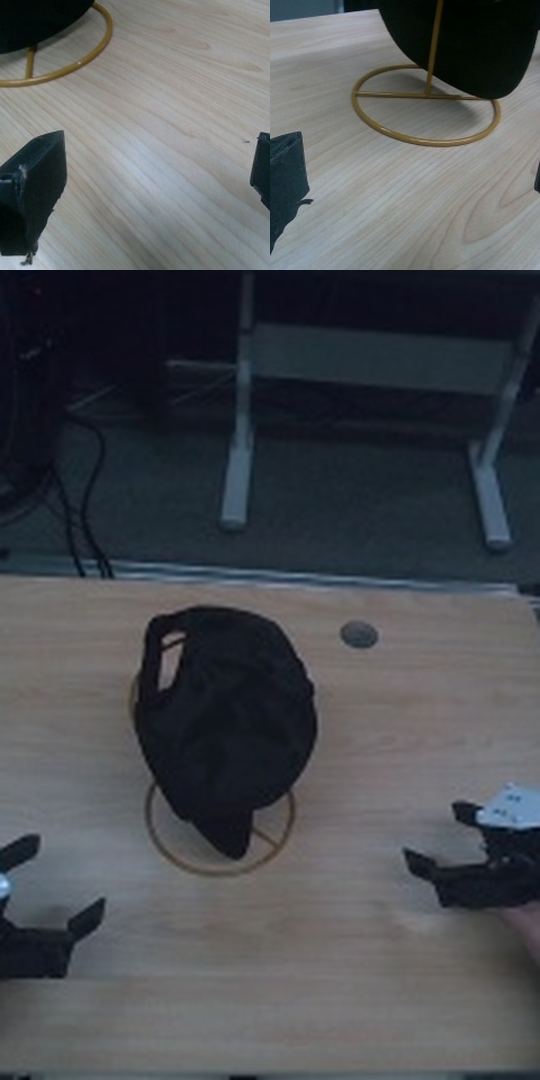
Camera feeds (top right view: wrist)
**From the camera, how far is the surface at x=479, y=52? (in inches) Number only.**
7.9

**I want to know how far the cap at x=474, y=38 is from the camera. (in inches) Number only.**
7.7

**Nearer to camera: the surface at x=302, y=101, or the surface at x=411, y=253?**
surface at x=411, y=253

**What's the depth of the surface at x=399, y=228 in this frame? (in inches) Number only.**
5.8

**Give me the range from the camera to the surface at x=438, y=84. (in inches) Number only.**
11.6

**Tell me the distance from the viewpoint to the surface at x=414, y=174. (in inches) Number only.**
7.2

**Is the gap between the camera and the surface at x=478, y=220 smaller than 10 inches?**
Yep

